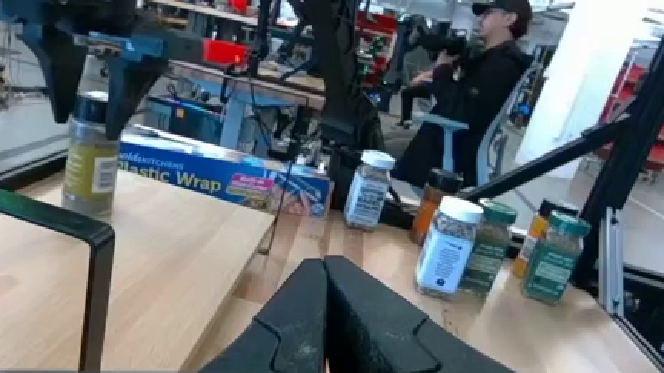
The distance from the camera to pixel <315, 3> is 0.583 meters.
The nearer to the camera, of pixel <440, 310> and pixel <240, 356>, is pixel <240, 356>.
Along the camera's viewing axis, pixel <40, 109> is 3.252 meters out.
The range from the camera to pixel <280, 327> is 0.071 meters.
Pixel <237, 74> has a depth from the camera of 2.254 meters.
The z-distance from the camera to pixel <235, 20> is 3.249 meters.
